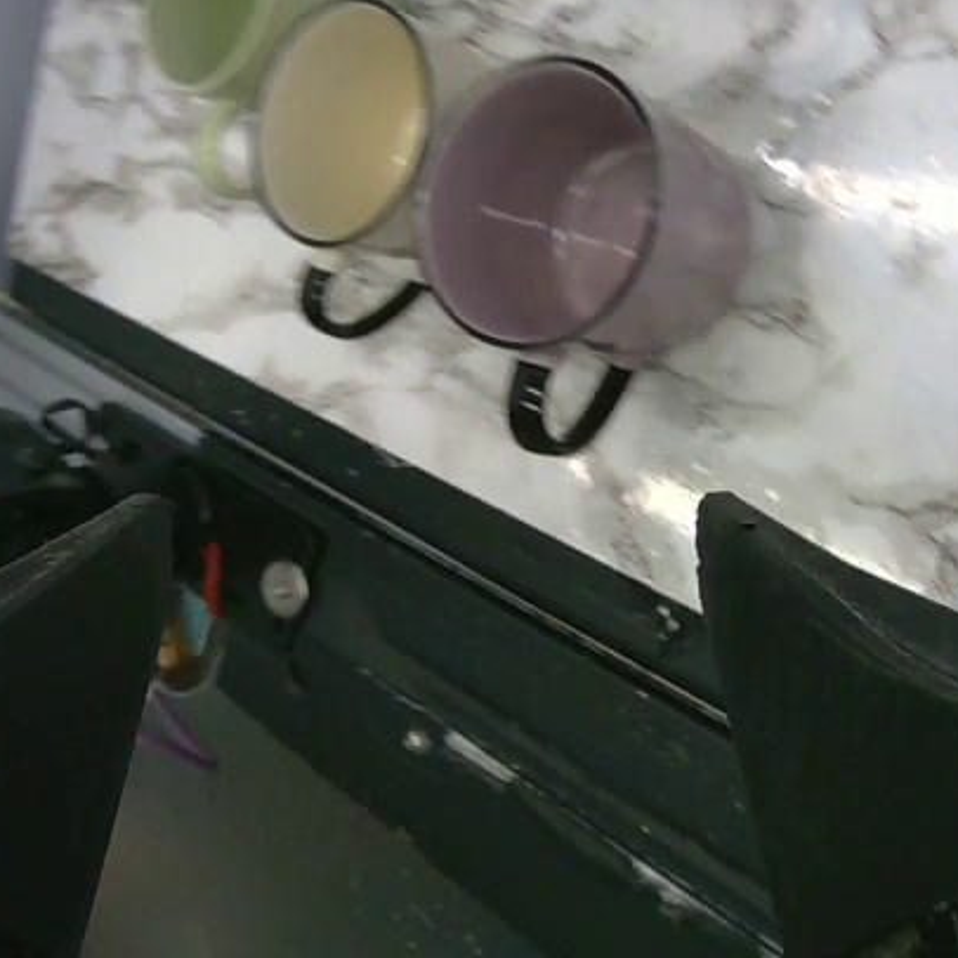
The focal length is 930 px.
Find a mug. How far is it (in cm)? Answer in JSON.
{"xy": [586, 215], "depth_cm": 35.7}
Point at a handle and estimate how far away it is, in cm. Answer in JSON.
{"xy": [527, 385], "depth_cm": 29.4}
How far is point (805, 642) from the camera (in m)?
0.101
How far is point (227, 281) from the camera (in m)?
0.500
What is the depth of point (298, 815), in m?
0.462
